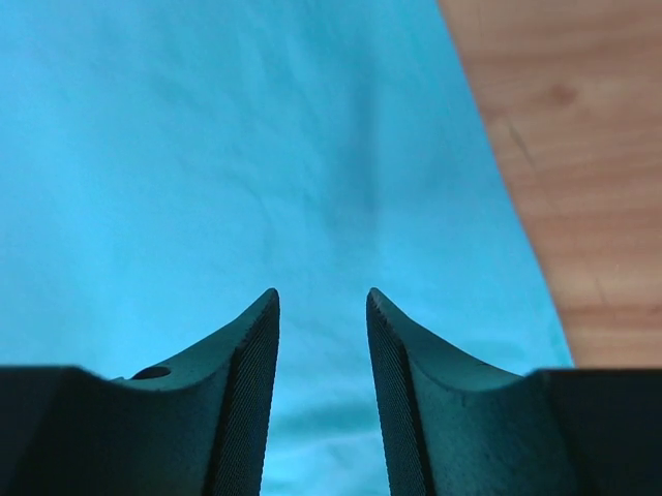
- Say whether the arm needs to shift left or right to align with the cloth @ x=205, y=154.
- Left, I think.
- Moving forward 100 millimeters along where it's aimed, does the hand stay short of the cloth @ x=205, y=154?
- no
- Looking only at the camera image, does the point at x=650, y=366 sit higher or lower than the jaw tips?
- In the camera image, the point at x=650, y=366 appears lower than the jaw tips.
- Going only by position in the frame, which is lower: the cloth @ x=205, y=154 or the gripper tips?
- In the frame, the gripper tips appear lower than the cloth @ x=205, y=154.
